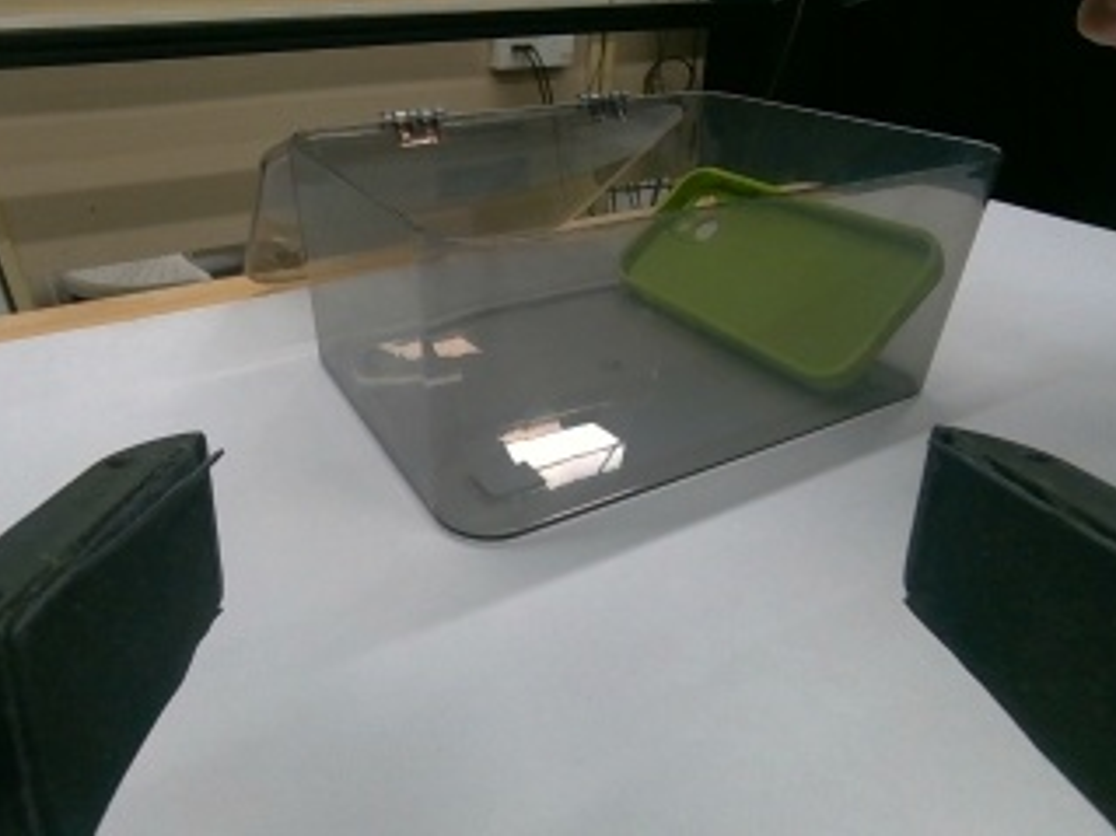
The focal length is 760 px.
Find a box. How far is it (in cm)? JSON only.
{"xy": [634, 281], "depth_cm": 21.4}
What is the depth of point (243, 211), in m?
1.393
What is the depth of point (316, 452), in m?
0.286
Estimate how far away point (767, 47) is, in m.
1.372
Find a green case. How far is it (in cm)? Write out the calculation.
Location: (788, 274)
Endpoints: (740, 347), (814, 204)
Size in pixels = sqrt((814 - 740)**2 + (347 - 204)**2) = 161 px
Physical size ~ 4.9 cm
Distance from the camera = focal length * physical size / size in pixels = 760 * 4.9 / 161 = 23.1 cm
